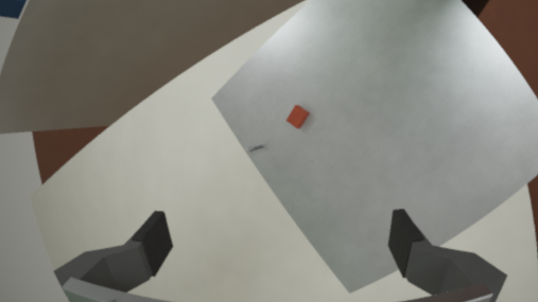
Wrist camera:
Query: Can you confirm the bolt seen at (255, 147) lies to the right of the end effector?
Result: No
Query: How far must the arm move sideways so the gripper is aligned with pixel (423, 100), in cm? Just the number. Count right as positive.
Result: 17.0
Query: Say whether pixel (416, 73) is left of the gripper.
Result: No
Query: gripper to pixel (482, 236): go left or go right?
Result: right
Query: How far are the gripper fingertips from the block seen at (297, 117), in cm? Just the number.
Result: 28.7
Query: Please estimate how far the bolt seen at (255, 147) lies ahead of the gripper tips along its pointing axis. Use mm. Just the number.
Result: 313
